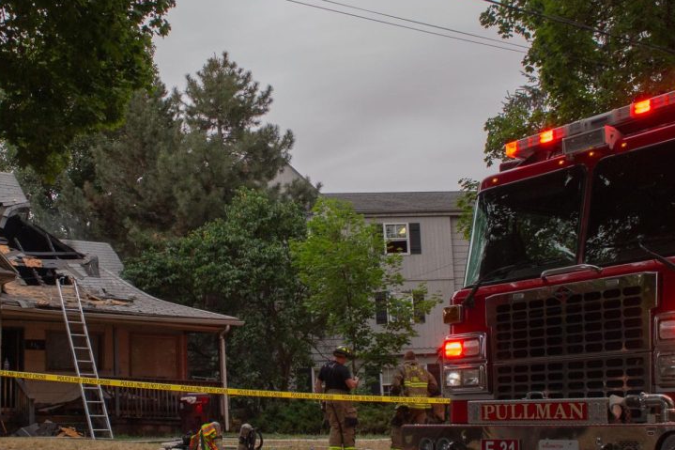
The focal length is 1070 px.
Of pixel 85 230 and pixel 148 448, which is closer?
pixel 148 448

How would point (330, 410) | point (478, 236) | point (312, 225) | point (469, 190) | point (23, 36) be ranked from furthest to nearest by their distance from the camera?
point (312, 225) > point (469, 190) > point (330, 410) > point (23, 36) > point (478, 236)

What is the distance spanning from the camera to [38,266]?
25760 mm

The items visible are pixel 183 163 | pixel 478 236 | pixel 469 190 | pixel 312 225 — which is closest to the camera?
pixel 478 236

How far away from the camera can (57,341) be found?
25498 mm

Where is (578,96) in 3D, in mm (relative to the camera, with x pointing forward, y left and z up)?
(16373, -3642, 1943)

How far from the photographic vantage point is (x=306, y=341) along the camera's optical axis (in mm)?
36477

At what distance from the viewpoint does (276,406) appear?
3252 centimetres

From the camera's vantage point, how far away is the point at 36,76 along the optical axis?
10.3 metres

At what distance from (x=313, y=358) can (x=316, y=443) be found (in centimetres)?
1948

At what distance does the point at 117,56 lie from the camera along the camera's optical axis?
1027 centimetres

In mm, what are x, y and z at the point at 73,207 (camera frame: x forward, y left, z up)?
(44465, 11119, 755)

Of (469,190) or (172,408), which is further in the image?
(172,408)

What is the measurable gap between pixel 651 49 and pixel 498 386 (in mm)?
9906

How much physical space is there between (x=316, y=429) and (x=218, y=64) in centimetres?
2280

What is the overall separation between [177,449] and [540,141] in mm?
8736

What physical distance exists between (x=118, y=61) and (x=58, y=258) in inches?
697

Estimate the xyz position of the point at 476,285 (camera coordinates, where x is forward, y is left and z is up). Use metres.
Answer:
(7.54, -0.97, -0.42)

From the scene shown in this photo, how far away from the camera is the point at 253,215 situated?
3720 cm

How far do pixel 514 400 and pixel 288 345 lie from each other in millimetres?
29270

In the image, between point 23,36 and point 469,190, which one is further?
point 469,190

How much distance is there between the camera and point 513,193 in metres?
7.80

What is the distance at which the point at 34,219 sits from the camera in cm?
4474
